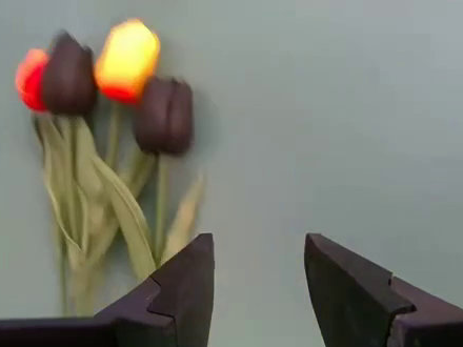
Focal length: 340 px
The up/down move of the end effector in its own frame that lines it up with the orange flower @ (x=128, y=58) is 5.7 cm up.
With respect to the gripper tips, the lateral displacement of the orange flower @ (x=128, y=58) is 7.0 cm left.
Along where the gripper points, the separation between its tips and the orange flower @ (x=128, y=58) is 10.7 cm.
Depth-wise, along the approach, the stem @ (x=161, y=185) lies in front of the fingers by 9.9 cm.
